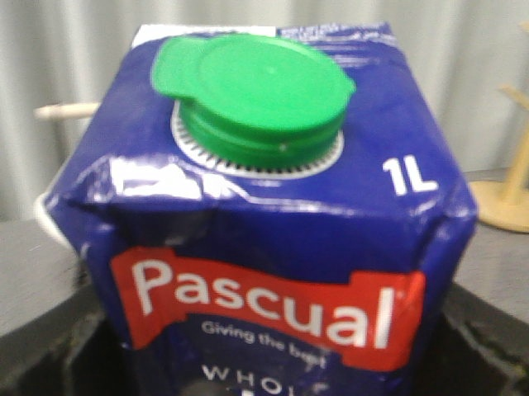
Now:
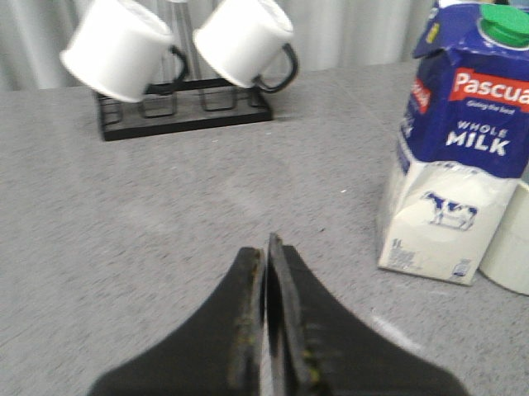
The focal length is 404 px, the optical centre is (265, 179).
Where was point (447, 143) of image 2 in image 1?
out of view
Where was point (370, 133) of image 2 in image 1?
hidden
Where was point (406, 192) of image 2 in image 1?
out of view
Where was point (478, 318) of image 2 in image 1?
out of view
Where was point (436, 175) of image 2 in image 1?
out of view
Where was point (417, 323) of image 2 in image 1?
out of view
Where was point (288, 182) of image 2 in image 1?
hidden
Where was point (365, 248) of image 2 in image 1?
out of view
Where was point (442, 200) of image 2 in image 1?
out of view
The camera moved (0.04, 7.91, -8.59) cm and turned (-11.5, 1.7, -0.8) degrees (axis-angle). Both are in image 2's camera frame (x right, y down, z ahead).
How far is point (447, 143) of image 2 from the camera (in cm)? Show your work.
Match in image 1: out of view, so can't triangulate
Depth by eye ≈ 26.5 cm
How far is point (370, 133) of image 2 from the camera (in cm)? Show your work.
Match in image 1: hidden, so can't triangulate
Depth by eye ≈ 54.3 cm
